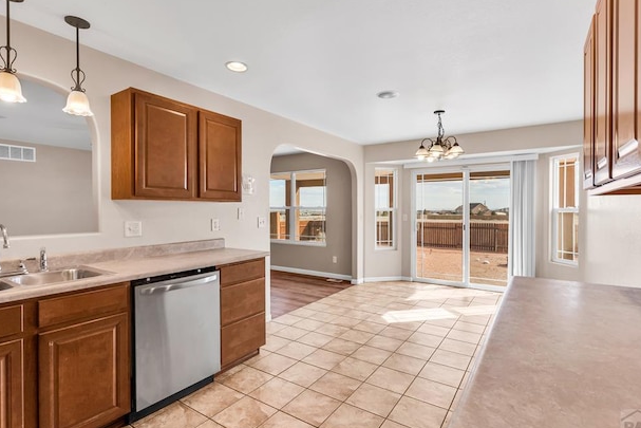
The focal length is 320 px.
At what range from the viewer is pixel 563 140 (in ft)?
13.8

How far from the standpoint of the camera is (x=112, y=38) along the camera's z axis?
2.23 m

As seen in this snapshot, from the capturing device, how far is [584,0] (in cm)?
176

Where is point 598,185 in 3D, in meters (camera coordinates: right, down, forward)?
(1.07, -0.11, 1.23)

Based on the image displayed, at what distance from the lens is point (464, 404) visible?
727 millimetres

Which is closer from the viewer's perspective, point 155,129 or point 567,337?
point 567,337

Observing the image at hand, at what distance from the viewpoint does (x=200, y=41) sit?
2284mm

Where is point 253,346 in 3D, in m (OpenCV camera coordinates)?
(-0.58, 1.16, 2.86)

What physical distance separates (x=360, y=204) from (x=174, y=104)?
12.4ft

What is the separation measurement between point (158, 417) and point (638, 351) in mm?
2465

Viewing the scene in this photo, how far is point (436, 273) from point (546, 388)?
205 inches

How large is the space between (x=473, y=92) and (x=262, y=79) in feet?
6.75

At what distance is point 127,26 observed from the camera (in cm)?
210

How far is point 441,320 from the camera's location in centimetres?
386

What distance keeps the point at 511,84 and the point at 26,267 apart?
4.01 meters

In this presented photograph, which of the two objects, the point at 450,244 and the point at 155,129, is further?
the point at 450,244

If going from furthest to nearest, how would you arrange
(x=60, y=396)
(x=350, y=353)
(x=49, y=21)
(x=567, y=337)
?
(x=350, y=353)
(x=49, y=21)
(x=60, y=396)
(x=567, y=337)

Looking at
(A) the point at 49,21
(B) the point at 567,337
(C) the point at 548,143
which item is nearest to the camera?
(B) the point at 567,337

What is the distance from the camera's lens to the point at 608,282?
2564 mm

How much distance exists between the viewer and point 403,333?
11.4ft

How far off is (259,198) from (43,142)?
4225 mm

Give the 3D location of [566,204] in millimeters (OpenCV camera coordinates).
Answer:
(3427, -132, 4474)

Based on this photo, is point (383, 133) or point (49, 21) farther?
point (383, 133)
